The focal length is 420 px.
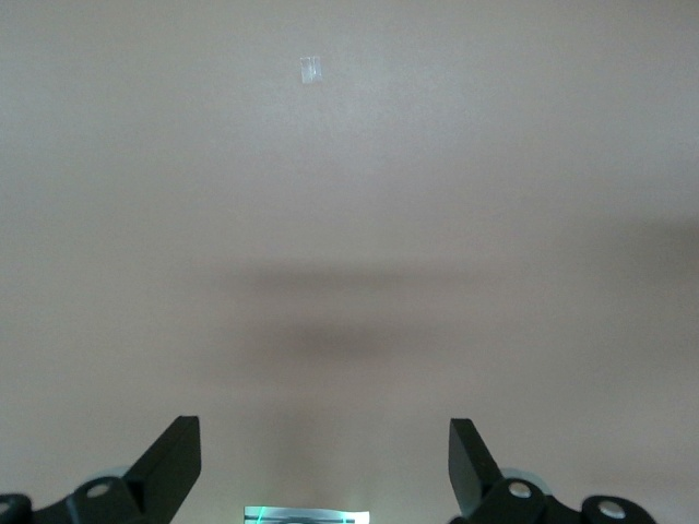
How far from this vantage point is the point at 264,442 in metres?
0.627

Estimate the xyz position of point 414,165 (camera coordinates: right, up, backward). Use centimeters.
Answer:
(7.8, 12.8, -53.5)

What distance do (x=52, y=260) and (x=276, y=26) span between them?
42.7 cm

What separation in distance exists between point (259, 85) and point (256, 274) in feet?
0.784

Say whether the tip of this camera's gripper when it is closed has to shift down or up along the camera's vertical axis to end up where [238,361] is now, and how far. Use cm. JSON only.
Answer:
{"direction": "down", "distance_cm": 7.3}

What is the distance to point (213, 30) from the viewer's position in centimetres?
50.2

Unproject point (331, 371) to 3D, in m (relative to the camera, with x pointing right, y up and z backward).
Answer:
(-0.030, -0.149, -0.599)

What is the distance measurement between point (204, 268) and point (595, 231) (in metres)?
0.519

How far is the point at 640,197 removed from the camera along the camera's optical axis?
538 millimetres

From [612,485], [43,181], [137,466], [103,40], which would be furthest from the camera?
[612,485]

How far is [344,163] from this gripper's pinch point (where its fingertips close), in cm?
41.9

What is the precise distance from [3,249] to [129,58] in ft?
1.018

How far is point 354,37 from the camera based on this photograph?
50.2cm

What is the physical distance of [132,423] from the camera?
2.045ft

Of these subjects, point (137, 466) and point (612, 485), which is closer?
point (137, 466)

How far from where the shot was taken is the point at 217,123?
0.527m

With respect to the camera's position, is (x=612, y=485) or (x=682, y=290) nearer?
(x=682, y=290)

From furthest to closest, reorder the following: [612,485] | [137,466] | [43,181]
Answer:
[612,485] > [43,181] > [137,466]

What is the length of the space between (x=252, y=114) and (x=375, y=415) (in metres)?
0.444

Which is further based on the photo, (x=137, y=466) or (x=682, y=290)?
(x=682, y=290)

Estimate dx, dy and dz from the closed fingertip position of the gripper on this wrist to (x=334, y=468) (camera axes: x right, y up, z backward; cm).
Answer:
(-1.7, -24.3, -47.1)

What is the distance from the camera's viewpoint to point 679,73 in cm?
50.5

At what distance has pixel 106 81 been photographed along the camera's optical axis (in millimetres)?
518

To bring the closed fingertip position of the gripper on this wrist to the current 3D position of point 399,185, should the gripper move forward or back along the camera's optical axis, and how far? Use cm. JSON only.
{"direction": "forward", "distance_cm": 37.6}

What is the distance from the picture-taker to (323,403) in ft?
2.002

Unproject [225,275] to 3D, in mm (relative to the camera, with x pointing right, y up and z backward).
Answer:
(-172, -12, -571)

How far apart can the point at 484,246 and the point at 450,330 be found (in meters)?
0.124
